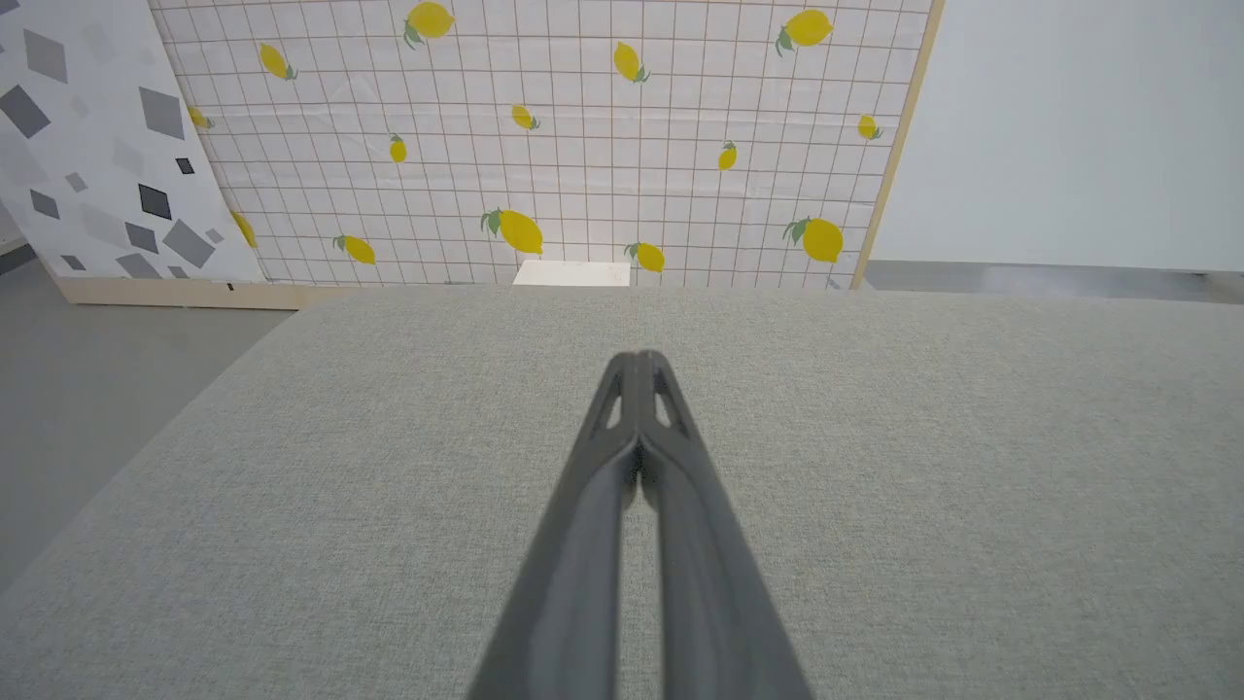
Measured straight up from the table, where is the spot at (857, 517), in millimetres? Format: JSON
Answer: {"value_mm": 0}
